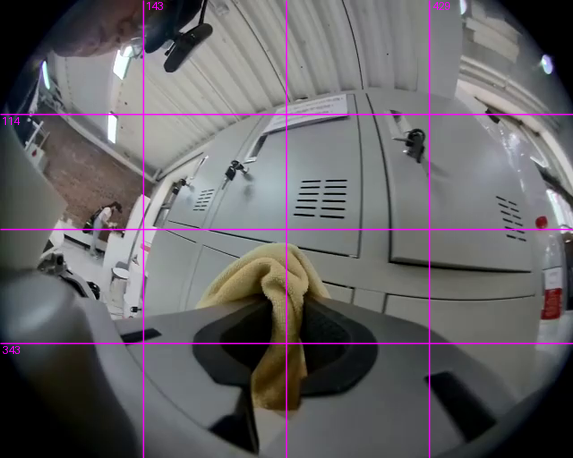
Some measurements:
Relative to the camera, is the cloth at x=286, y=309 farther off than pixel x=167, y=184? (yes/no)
No
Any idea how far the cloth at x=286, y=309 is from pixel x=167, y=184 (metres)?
Roughly 4.432 metres
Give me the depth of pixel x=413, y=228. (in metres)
Roughly 0.111 metres
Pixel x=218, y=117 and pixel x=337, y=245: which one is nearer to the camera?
Pixel x=337, y=245
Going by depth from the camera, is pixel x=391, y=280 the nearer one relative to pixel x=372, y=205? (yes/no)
Yes
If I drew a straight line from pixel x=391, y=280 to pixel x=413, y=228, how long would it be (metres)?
Roughly 0.058 metres
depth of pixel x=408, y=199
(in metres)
Roughly 0.123 metres
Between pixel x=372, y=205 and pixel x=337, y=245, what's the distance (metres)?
Roughly 0.065 metres
